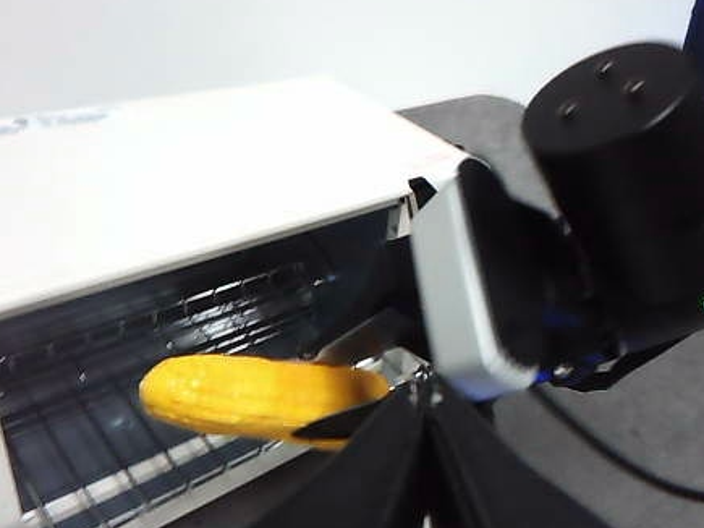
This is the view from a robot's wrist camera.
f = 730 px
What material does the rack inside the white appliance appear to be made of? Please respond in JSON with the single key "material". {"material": "metal"}
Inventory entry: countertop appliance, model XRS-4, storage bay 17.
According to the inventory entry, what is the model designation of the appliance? Model XRS-4
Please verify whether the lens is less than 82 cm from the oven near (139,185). yes
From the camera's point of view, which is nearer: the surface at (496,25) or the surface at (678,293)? surface at (678,293)
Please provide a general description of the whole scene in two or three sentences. A white, oven-like appliance with a wire rack inside rests on a grey surface in front of a pale background. An elongated yellow object resembling an ear of corn is positioned at its front, close to dark gripper fingers. Black and white mechanical parts and a dark cable are visible on the right.
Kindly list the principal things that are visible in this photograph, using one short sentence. The photograph shows a white oven, a wire rack, a yellow corn-like object, black and white mechanical parts, and a dark cable.
